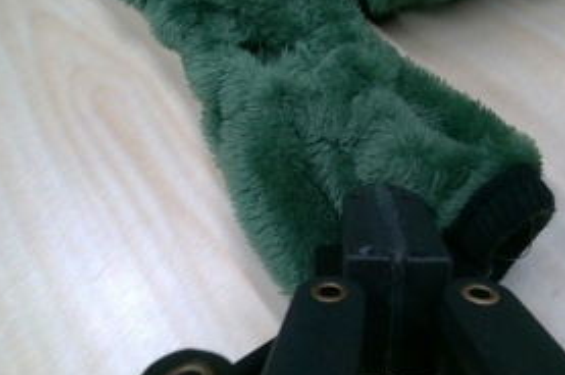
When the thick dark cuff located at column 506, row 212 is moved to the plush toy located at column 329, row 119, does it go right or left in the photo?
Left
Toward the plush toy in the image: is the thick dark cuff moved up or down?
Up
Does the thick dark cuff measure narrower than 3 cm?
Yes
